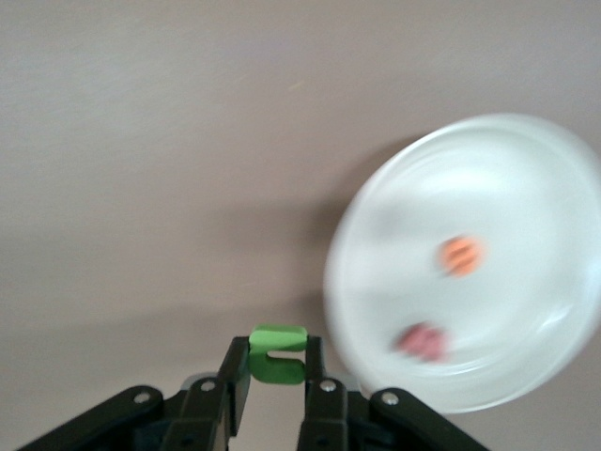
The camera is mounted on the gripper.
At what distance from the camera does the point at 265,200 appear, in inches? Answer in a sentence.

The depth is 9.2 inches.

Is the point at 177,284 less than 4 inches out from the lens? Yes or no?

no

Find the distance between the point at 353,358 and the point at 202,269. In inches, please. Tell me briefly.

About 4.7 inches apart.

In this image, which is closer: the point at 315,338 or the point at 202,269? Answer in a sentence.

The point at 315,338 is closer.

Say the depth of the point at 544,255. In inches, please. Answer in a sentence.

It's roughly 10.2 inches from the lens.

Compute the depth of the point at 90,272 in camera coordinates. In inches, please. Answer in a sentence.

The point at 90,272 sits about 9.0 inches away.

